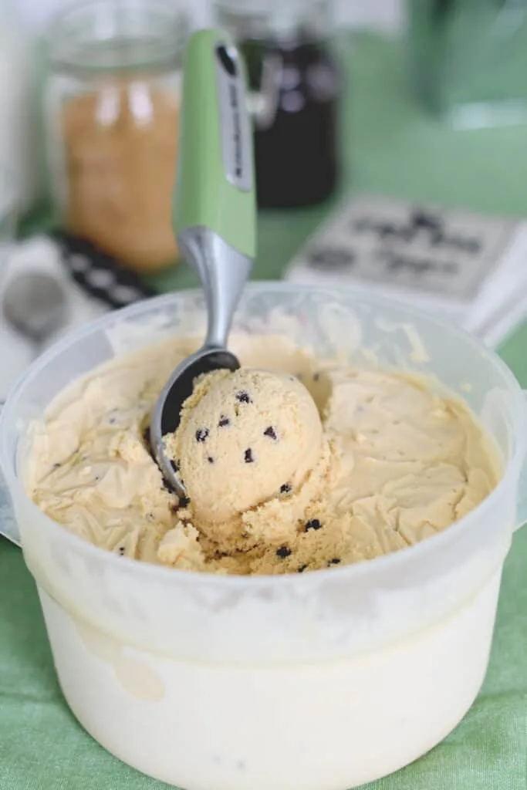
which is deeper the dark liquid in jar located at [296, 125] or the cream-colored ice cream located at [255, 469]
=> The dark liquid in jar.
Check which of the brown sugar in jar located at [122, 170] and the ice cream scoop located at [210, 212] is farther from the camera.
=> The brown sugar in jar.
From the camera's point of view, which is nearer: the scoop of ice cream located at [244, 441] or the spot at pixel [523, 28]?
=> The scoop of ice cream located at [244, 441].
